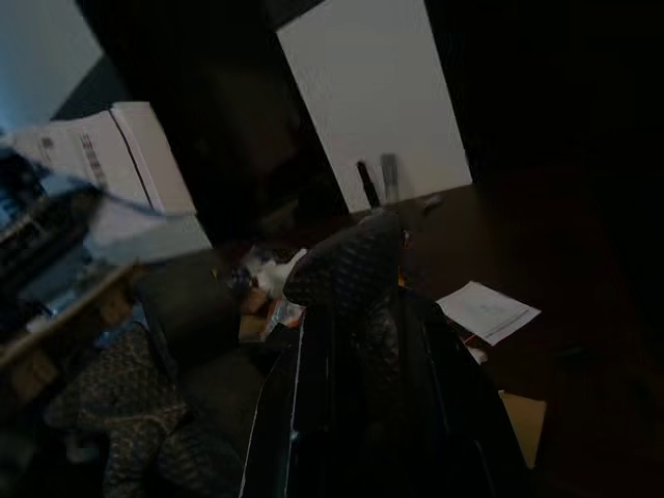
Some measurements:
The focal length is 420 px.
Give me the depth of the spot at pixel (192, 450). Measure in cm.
10.5 centimeters
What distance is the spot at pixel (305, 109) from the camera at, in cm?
90.6 centimeters
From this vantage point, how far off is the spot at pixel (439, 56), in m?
0.705 meters
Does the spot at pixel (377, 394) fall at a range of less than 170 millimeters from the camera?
yep
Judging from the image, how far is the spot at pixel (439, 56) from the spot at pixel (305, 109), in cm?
31.3 centimeters
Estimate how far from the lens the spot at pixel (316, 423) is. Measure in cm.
6.6 centimeters
